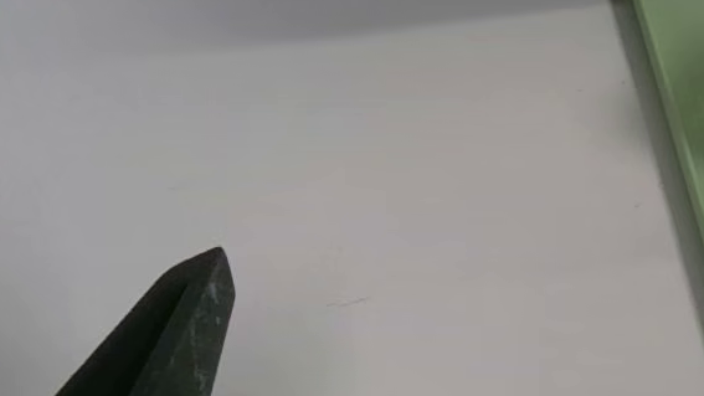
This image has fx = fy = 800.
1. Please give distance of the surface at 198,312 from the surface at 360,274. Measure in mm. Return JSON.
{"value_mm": 217}
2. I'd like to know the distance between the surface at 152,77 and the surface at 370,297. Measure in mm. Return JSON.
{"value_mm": 140}
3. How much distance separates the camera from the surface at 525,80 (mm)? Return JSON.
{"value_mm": 365}
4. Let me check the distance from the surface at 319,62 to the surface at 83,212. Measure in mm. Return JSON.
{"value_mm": 119}
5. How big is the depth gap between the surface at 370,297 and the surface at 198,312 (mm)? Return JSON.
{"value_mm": 210}
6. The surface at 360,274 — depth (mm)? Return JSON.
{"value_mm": 328}
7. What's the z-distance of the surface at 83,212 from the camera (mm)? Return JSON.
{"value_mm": 347}
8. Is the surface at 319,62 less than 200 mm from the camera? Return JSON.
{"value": false}
